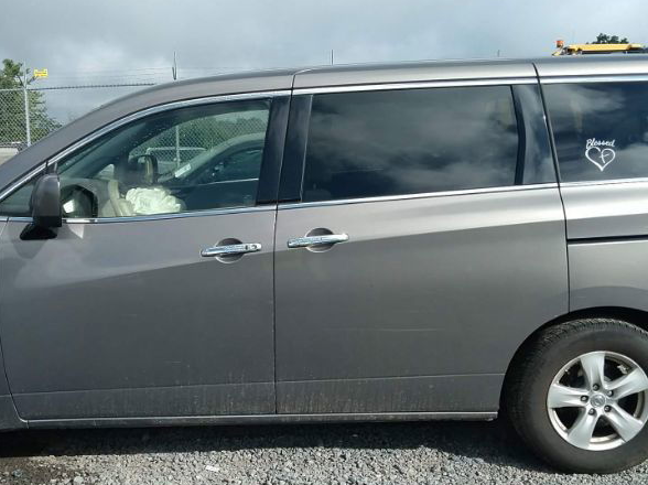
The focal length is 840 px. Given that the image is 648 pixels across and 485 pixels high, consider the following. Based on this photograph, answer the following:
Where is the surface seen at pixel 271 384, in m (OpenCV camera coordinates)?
(-0.24, 0.65, 3.82)

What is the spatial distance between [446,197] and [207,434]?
181 cm

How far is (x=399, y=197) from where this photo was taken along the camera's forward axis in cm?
384

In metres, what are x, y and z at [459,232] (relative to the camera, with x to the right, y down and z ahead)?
(0.60, -0.04, 3.80)

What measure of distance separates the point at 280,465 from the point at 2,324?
4.83 feet

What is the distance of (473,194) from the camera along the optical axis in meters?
3.87

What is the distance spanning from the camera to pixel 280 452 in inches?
165

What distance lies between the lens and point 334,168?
3.87 meters

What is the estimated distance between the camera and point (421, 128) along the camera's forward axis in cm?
394

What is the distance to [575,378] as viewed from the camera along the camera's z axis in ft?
13.1

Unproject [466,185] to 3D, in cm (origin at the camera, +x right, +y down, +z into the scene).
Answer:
(65, -26, 389)

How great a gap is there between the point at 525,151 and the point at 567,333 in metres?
0.86

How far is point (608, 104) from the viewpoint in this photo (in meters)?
4.04

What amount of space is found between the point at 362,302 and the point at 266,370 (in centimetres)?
54

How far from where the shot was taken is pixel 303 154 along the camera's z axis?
3.88 meters

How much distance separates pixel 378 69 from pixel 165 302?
1484 mm

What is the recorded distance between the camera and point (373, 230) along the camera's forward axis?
377 cm

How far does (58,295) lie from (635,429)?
8.94ft
